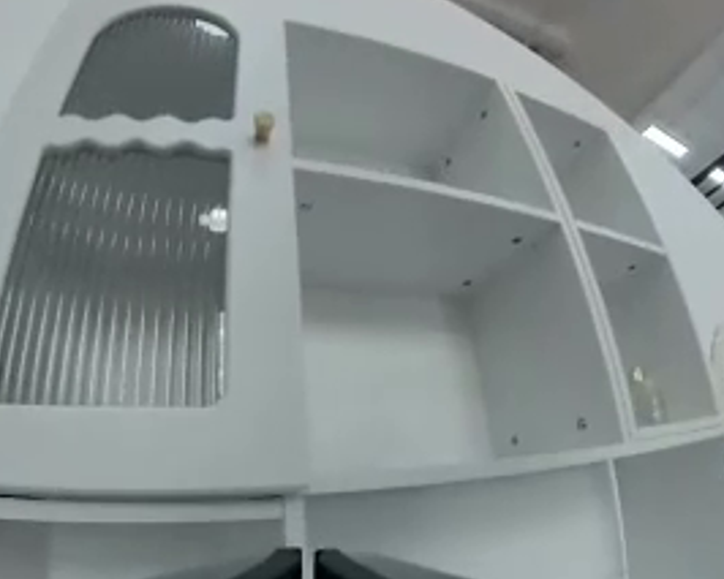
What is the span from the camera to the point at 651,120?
468.1 cm

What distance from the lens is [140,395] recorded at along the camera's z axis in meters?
0.250

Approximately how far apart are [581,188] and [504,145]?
0.290 m

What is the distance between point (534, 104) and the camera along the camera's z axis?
738mm

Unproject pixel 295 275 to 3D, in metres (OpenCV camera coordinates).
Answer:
(-0.053, -0.012, 0.329)

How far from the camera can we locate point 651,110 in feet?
14.804

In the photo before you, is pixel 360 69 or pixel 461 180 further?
pixel 461 180

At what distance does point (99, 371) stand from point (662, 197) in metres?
1.834

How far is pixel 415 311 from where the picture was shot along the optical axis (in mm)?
691

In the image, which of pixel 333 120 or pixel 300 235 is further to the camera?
pixel 333 120

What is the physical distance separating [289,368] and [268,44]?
1.350 feet

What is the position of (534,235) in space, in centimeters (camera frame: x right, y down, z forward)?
(24.8, -8.2, 58.7)

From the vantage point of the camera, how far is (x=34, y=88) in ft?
1.118

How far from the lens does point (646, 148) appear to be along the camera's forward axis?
163.2cm

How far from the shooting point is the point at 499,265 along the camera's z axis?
65.3 cm

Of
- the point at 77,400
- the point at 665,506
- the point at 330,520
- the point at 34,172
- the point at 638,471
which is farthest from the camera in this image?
the point at 638,471

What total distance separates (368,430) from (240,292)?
0.342 m

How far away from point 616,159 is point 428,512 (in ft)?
2.483

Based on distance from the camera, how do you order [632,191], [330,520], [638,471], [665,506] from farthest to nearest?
[632,191]
[638,471]
[665,506]
[330,520]

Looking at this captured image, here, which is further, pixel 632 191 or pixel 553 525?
pixel 632 191

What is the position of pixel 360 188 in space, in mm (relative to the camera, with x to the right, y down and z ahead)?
(0, -113, 464)

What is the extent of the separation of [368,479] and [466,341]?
452 millimetres

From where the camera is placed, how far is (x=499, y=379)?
640 mm
